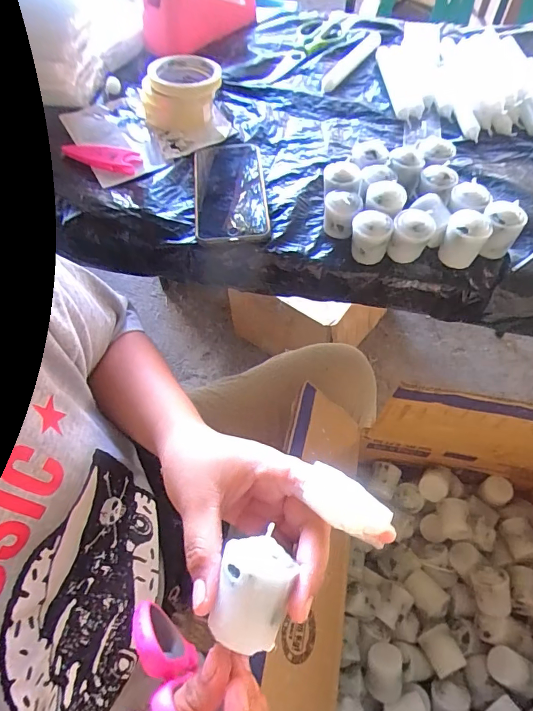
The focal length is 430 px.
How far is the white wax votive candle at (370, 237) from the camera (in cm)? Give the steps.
Edge pixels: (371, 209), (371, 265)
True size ≈ 5.6 cm
Size in pixels = 265 - 209 = 56 px
Distance = focal length * true size / size in pixels = 430 * 5.6 / 56 = 43.0 cm
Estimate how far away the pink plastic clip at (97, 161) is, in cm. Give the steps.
Edge pixels: (61, 148), (143, 165)
True size ≈ 10.1 cm
Size in pixels = sqrt((143 - 61)^2 + (165 - 148)^2) = 84 px
Distance = focal length * true size / size in pixels = 430 * 10.1 / 84 = 51.7 cm
